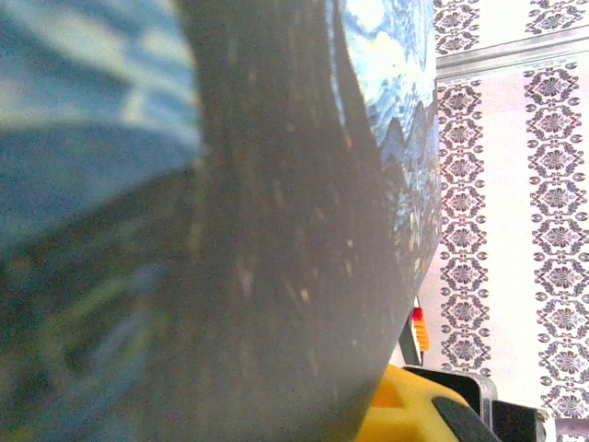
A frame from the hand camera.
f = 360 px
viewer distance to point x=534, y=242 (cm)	54.9
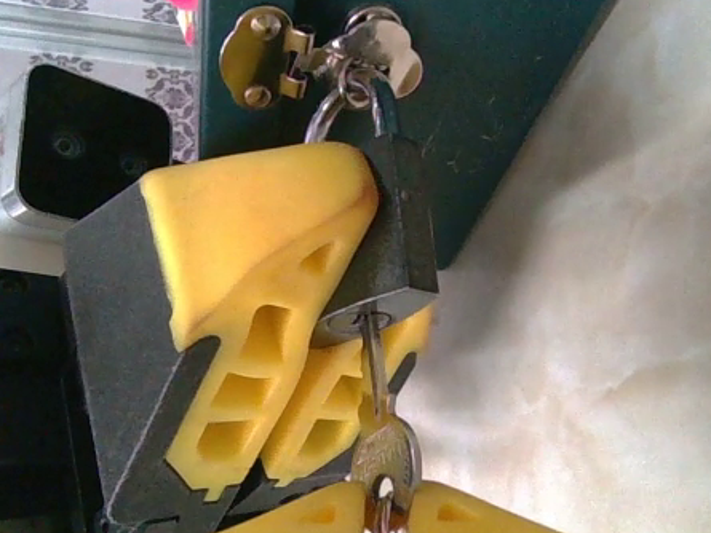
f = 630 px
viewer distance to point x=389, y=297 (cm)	10.1
